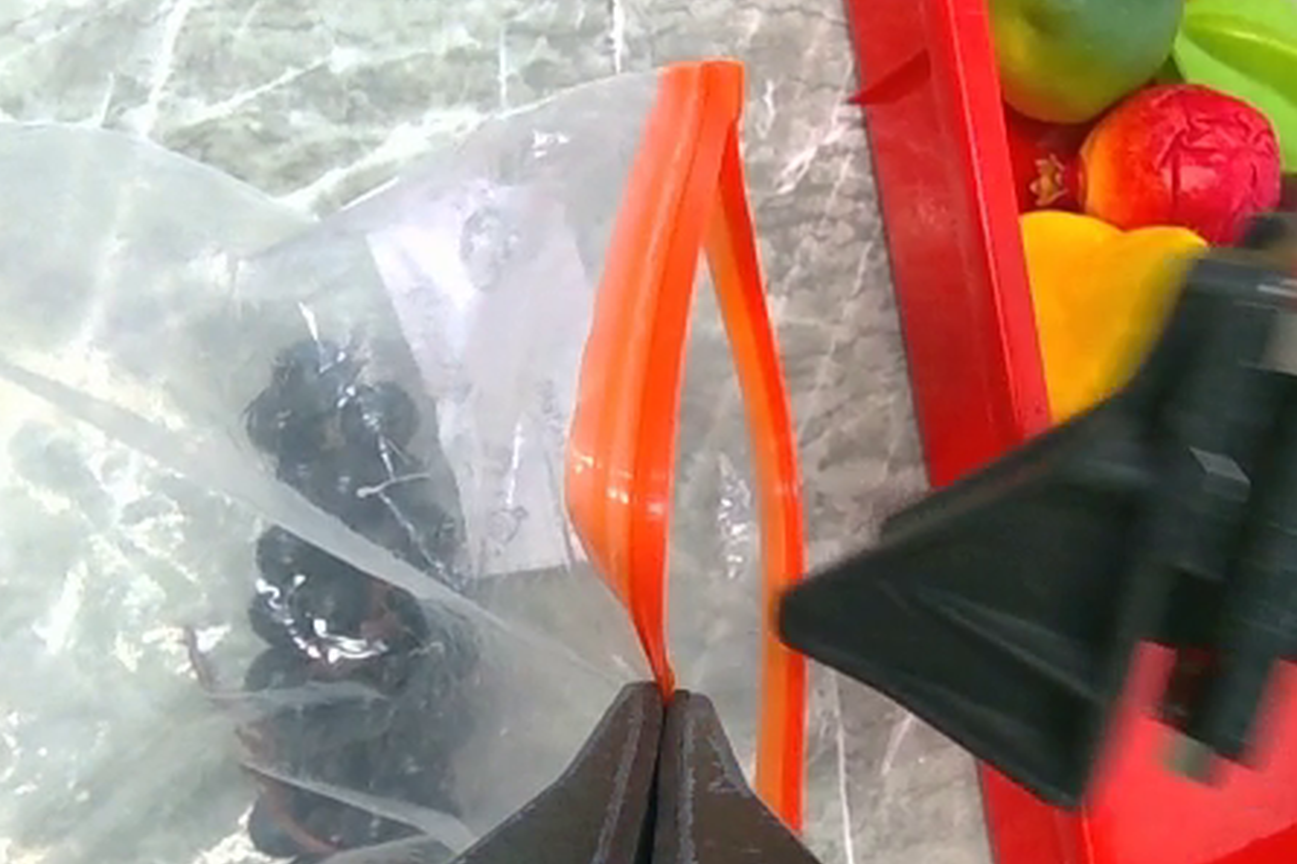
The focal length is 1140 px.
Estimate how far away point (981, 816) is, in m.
0.41
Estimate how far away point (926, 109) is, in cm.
34.5
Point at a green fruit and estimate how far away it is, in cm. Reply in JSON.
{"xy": [1254, 42], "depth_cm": 38.9}
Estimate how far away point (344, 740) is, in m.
0.32
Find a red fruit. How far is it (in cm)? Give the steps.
Location: (1182, 152)
Endpoints: (1085, 144), (1280, 177)
Size in the image = sqrt((1280 - 1085)^2 + (177 - 144)^2) = 198 px
True size: about 6.4 cm
Distance = focal length * true size / size in the image = 1140 * 6.4 / 198 = 36.8 cm
